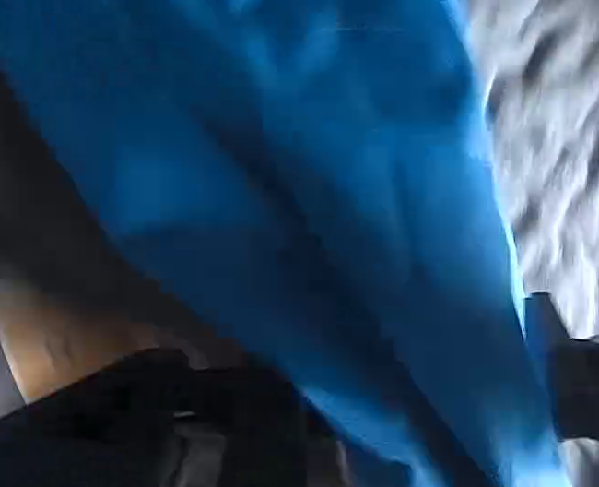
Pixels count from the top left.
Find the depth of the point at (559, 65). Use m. 0.339 m
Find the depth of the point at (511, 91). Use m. 0.310 m
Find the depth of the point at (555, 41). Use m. 0.342 m
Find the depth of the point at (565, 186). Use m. 0.319 m
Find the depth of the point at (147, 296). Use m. 0.201 m
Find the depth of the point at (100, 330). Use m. 0.192 m
